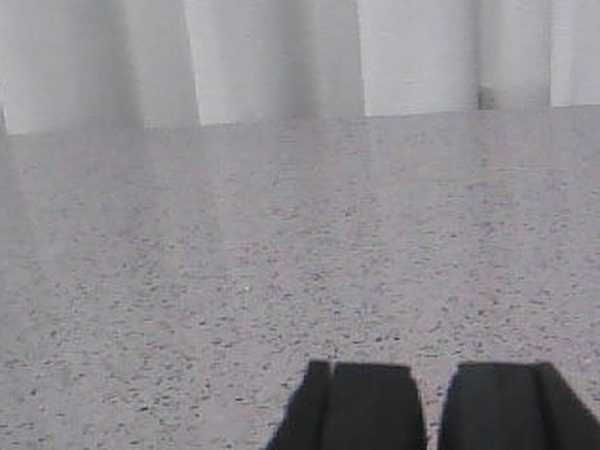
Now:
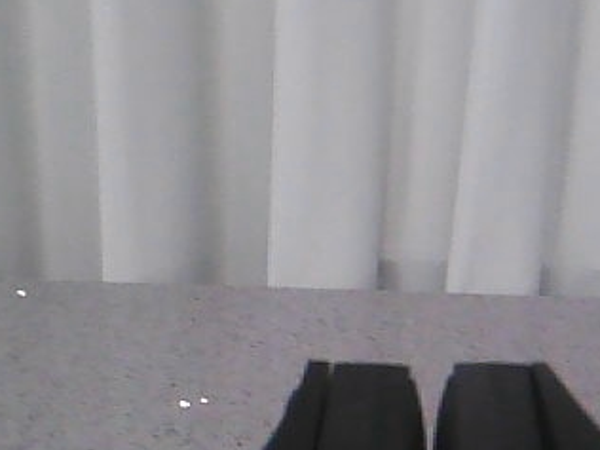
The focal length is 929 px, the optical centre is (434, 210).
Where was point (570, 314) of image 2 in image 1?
out of view
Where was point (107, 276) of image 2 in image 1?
[203, 118]
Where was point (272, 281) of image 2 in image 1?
[368, 110]
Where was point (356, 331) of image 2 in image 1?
[457, 136]
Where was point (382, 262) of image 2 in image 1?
[481, 86]
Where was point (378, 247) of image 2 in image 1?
[475, 69]
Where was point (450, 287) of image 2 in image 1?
[555, 100]
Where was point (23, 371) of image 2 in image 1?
[124, 182]
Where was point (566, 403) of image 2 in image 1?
on the gripper
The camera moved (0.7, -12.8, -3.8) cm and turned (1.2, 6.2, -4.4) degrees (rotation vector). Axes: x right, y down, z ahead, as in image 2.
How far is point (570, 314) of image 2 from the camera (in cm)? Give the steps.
In image 1: out of view, so can't triangulate
Depth by eye ≈ 72.9 cm
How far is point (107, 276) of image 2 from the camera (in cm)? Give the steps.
In image 1: (203, 118)
Lens distortion: small
With the camera's turn undone = (203, 118) rotated by (-1.2, -6.2, 4.4) degrees = (101, 113)
Shift in y = 113 − 276 = -163 px
Pixels from centre = 113 − 210 = -97 px
Depth = (focal length × move down − pixels from centre × move ahead) ÷ shift = (929 × (-12.8) − (-97) × (-3.8)) ÷ (-163) = (-11891.2 − 368.6) ÷ (-163) = -12259.8 ÷ (-163) = 75.2 cm
